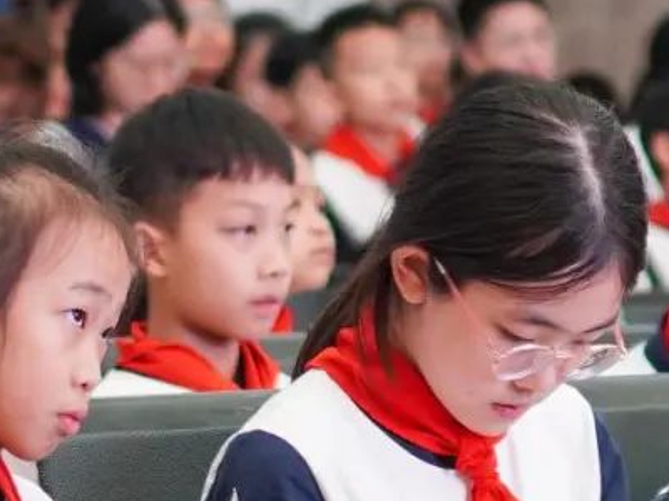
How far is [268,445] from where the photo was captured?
206cm

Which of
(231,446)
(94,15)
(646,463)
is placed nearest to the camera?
(231,446)

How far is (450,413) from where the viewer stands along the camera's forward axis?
6.92ft

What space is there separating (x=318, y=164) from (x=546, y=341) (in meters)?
3.96

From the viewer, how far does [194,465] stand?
7.71 feet

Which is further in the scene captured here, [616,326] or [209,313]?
[209,313]

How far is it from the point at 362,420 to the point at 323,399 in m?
0.04

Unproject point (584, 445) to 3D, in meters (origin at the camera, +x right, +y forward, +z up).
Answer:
(0.24, 2.27, -0.18)

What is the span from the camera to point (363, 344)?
2.15m

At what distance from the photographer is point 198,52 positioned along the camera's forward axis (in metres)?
7.58

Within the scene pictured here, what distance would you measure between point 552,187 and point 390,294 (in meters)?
0.20

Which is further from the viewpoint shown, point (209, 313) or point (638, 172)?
point (209, 313)

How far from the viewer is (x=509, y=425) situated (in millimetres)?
2117

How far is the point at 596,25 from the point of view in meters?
9.01

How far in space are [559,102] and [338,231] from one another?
11.7 ft

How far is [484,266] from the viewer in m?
2.06

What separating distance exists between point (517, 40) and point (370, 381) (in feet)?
17.0

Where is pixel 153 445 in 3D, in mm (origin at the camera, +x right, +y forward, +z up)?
(-174, 2338, -188)

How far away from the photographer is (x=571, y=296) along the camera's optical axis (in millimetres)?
2049

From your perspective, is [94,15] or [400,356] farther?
[94,15]

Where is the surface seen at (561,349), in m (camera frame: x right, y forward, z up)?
(0.19, 2.04, -0.08)

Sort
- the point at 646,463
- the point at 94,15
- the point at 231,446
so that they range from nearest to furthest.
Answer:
the point at 231,446 < the point at 646,463 < the point at 94,15

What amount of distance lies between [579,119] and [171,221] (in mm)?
1108
